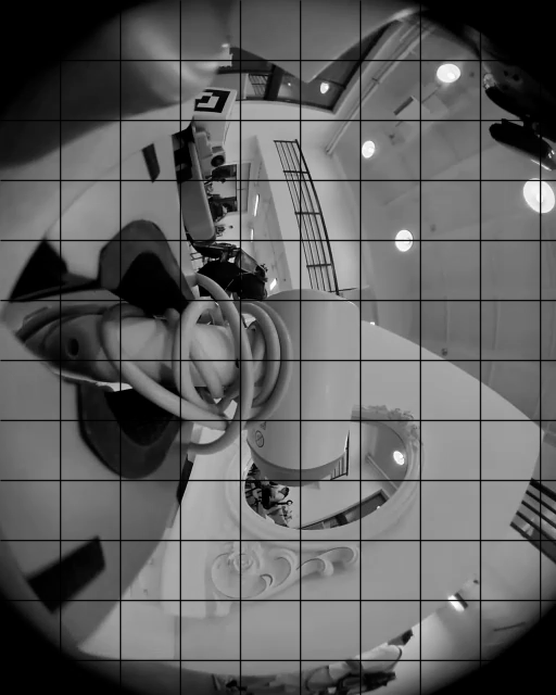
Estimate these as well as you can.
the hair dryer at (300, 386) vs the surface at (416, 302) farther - the surface at (416, 302)
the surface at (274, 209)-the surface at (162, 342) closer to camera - the surface at (162, 342)
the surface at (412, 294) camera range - 3.67 meters
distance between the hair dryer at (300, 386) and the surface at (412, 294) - 5.32 meters
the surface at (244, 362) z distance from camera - 0.09 meters
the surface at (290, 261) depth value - 3.76 meters
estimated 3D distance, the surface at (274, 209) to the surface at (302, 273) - 1.96 meters
